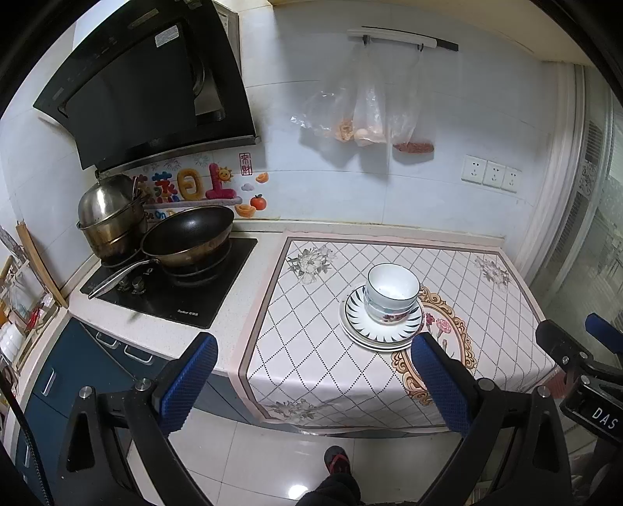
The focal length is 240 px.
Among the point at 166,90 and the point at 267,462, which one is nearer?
the point at 166,90

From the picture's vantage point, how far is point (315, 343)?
0.497m

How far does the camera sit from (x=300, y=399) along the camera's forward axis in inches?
17.78

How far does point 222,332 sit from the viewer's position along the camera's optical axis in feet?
1.705

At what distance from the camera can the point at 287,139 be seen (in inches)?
26.14

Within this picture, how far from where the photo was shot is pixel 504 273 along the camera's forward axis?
0.641 meters

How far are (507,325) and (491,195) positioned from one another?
0.463 metres

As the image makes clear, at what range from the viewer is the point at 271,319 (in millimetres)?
552

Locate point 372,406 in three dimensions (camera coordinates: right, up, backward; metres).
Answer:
(0.129, -0.310, -0.438)

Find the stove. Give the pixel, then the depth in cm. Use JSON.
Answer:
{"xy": [175, 288], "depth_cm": 63.2}

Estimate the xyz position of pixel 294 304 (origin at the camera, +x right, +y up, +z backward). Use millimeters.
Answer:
(-45, -103, -587)

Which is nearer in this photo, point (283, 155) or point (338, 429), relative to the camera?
point (338, 429)

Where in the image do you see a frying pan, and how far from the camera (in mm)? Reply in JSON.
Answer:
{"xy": [189, 236], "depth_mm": 731}

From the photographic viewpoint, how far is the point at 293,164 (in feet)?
2.347

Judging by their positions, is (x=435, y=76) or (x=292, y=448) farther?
(x=292, y=448)

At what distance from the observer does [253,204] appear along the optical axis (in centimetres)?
82.9

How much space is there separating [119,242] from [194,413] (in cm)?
94.0

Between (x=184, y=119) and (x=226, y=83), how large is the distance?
0.464ft

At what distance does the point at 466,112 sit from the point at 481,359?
2.270 ft
